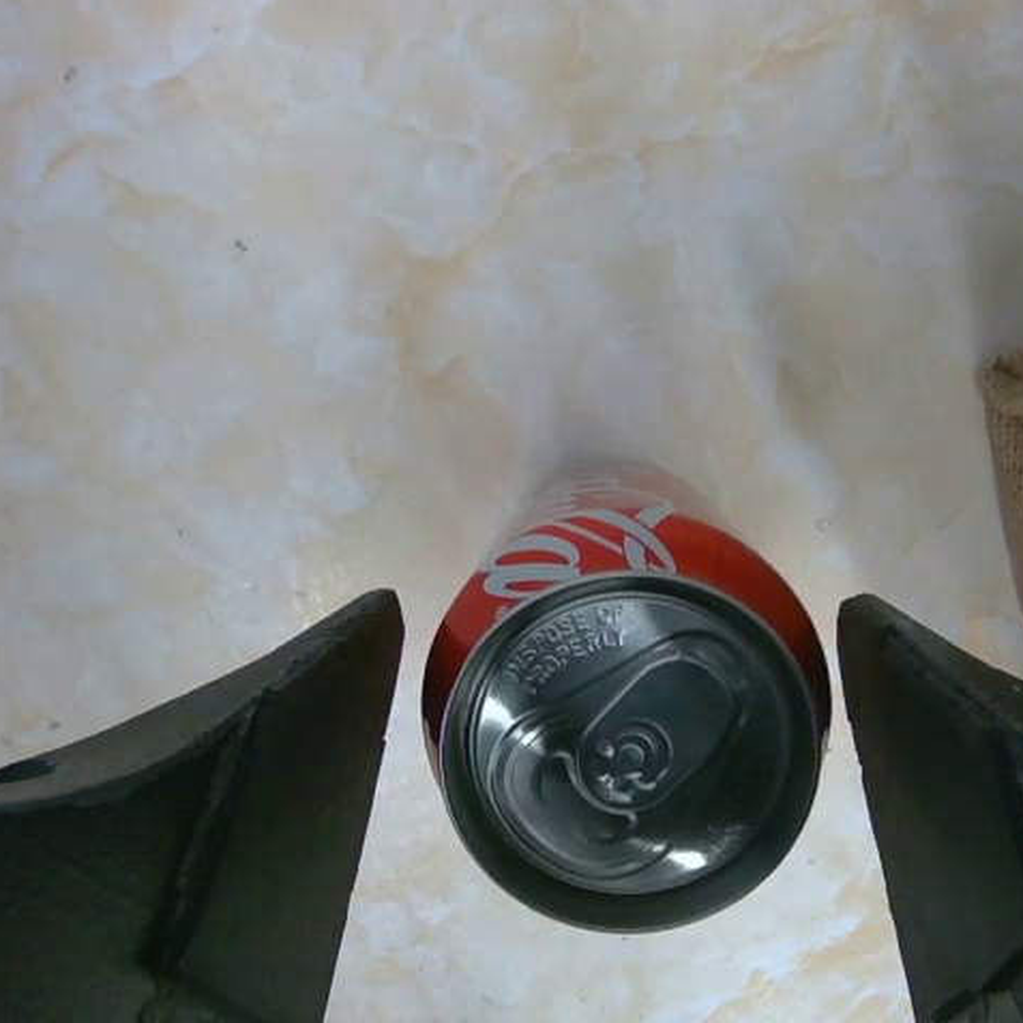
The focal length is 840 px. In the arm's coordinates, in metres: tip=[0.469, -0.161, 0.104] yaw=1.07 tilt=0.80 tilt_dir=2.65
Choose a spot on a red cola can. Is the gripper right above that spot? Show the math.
Red cola can: at (627, 680)
Going straight down, the gripper lands at: (621, 617)
Gap right in the image ≈ 0.001 m
Gap up in the image ≈ -0.003 m
Image right, in the arm's axes = (cos(yaw), sin(yaw)) = (cos(1.07), sin(1.07)) = (0.480, 0.877)
Image up, in the arm's axes = (-sin(yaw), cos(yaw)) = (-0.877, 0.480)
Move = gap right × image right + gap up × image up = 0.001 × (0.480, 0.877) + (-0.003) × (-0.877, 0.480) = (0.003, -0.001) m
Goal = tip + move = (0.469, -0.161) + (0.003, -0.001) = (0.472, -0.162) m
Length of the move = √(0.003² + (-0.001)²) = 0.003 m
Lined up (within 0.02 m)? 0.003 < 0.02, so yes
